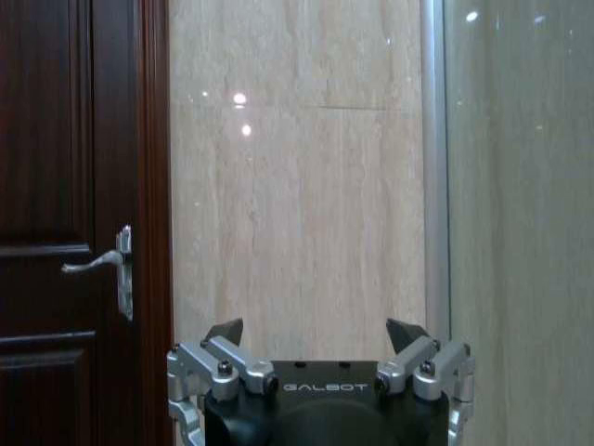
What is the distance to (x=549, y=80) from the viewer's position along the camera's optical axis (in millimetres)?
668

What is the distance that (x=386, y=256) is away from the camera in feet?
2.023

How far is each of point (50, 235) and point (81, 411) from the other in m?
0.284

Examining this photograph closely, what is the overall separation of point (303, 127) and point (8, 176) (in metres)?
0.607

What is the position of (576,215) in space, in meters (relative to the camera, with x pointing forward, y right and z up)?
(0.681, 0.630, 0.019)

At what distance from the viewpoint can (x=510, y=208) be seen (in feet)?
2.138

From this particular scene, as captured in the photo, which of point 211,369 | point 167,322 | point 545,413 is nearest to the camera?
point 211,369

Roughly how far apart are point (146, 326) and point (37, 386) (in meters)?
0.300

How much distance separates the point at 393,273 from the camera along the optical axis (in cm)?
61.8

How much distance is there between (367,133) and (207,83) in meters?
0.322

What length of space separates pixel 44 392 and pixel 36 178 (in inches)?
13.10

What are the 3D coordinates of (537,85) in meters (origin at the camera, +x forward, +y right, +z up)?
(0.663, 0.527, 0.235)

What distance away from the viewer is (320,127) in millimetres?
600

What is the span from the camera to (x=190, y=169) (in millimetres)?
565

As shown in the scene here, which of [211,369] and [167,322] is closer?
[211,369]

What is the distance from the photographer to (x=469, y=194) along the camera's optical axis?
2.016ft

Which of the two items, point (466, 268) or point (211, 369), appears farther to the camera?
point (466, 268)

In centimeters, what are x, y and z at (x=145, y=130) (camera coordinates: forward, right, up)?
(54.2, -28.0, 13.0)

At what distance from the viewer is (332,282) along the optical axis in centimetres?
60.1

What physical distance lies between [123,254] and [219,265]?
220 mm

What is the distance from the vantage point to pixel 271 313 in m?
0.584

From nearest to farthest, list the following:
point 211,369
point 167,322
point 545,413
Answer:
point 211,369 → point 167,322 → point 545,413
